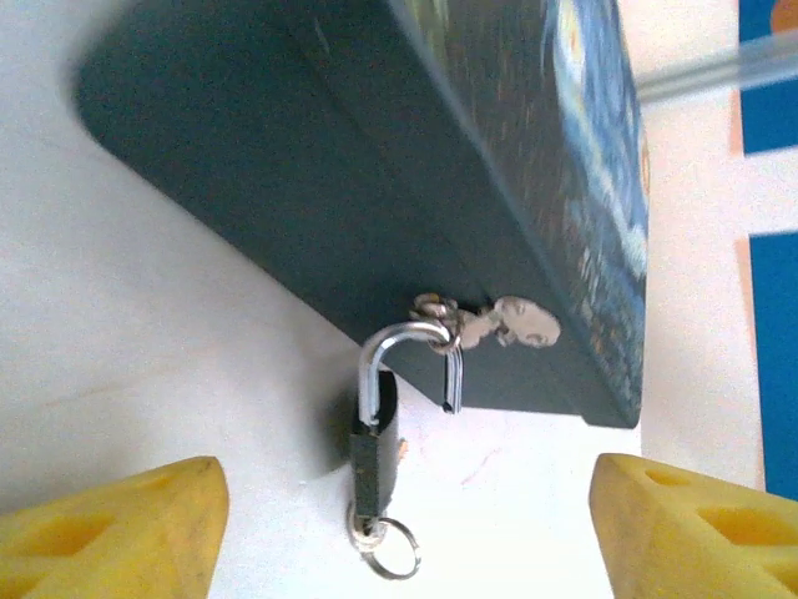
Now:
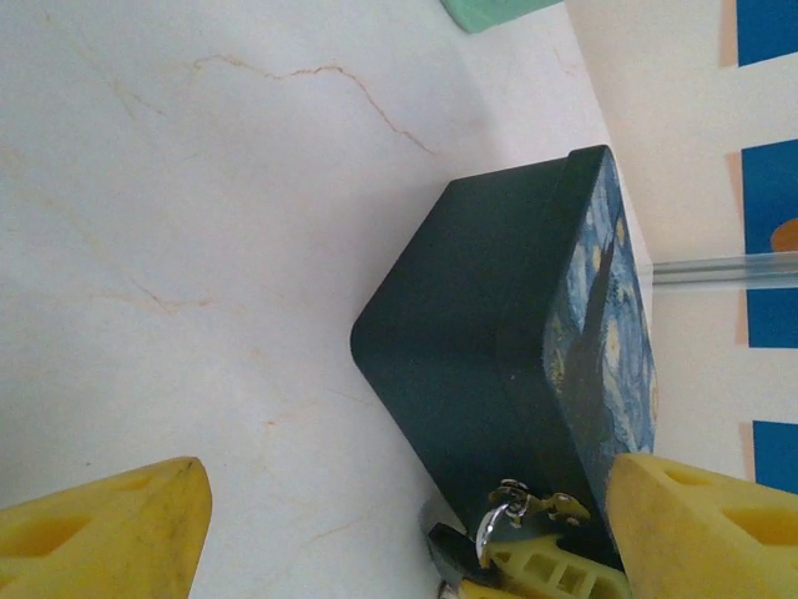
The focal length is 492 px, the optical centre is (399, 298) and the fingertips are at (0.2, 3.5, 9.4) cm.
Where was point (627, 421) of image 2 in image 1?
[609, 179]
